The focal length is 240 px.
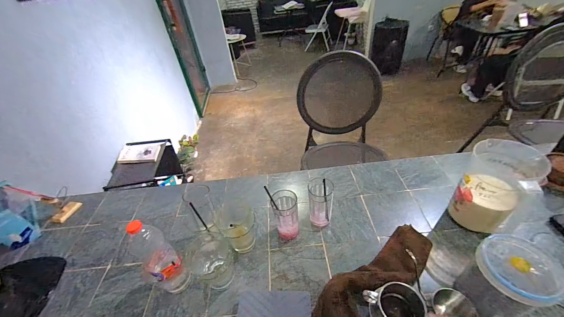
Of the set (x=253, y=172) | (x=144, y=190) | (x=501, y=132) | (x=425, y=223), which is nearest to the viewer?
(x=425, y=223)

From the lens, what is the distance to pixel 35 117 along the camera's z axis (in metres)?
1.164

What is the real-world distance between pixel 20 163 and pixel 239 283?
1.258m

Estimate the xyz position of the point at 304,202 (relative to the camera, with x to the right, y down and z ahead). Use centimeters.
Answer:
(7.1, 14.1, 76.7)

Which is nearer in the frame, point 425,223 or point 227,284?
point 227,284

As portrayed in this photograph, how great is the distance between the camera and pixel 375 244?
63.4 centimetres

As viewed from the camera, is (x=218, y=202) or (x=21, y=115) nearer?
(x=218, y=202)

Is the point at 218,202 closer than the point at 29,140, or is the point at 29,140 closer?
the point at 218,202

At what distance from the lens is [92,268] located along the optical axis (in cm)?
67.1

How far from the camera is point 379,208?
72.3 cm

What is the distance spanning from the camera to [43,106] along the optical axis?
3.953 feet

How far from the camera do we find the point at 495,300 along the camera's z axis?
1.575 feet

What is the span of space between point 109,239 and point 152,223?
0.124 meters

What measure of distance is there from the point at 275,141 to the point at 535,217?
2318mm

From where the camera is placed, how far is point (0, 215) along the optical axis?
2.342 feet

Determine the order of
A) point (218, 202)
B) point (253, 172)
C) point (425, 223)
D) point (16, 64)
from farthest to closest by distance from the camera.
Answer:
point (253, 172) > point (16, 64) > point (218, 202) > point (425, 223)

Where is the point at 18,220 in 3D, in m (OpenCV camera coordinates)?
(-0.824, 0.193, 0.745)

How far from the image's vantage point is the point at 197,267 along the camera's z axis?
555 mm

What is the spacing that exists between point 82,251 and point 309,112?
1.075 meters

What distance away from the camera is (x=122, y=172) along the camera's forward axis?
1402mm

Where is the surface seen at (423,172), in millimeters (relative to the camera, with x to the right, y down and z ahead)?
(486, 48, 817)

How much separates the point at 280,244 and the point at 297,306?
172mm

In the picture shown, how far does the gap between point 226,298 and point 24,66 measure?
1.407 meters
